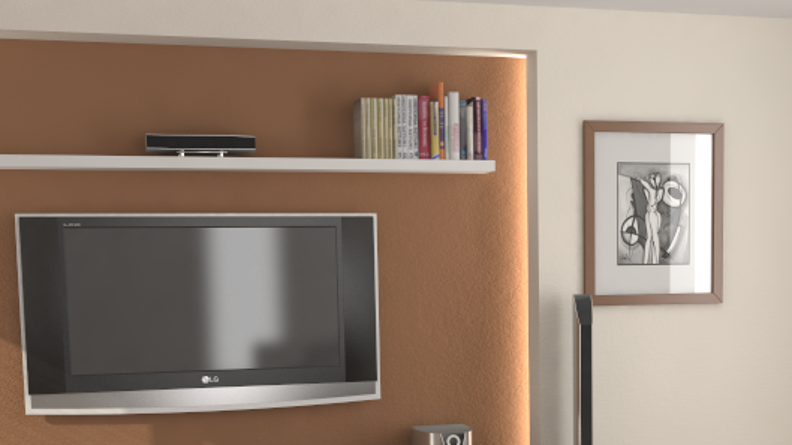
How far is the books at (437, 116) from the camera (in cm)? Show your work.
Opposite edges: (437, 82), (438, 158)
True span ≈ 35.7 cm
Span in pixels = sqrt((438 - 437)^2 + (158 - 82)^2) = 76 px
Focal length ≈ 1330 px
Distance = focal length * true span / span in pixels = 1330 * 35.7 / 76 = 624.8 cm
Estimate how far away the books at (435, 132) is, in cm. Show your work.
Opposite edges: (435, 98), (437, 158)
True span ≈ 28.3 cm
Span in pixels = sqrt((437 - 435)^2 + (158 - 98)^2) = 60 px
Distance = focal length * true span / span in pixels = 1330 * 28.3 / 60 = 627.3 cm
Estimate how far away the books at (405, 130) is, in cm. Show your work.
Opposite edges: (403, 94), (405, 158)
True span ≈ 30.3 cm
Span in pixels = sqrt((405 - 403)^2 + (158 - 94)^2) = 64 px
Distance = focal length * true span / span in pixels = 1330 * 30.3 / 64 = 629.7 cm
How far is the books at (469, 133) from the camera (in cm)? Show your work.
Opposite edges: (468, 101), (470, 159)
True span ≈ 27.5 cm
Span in pixels = sqrt((470 - 468)^2 + (159 - 101)^2) = 58 px
Distance = focal length * true span / span in pixels = 1330 * 27.5 / 58 = 630.6 cm
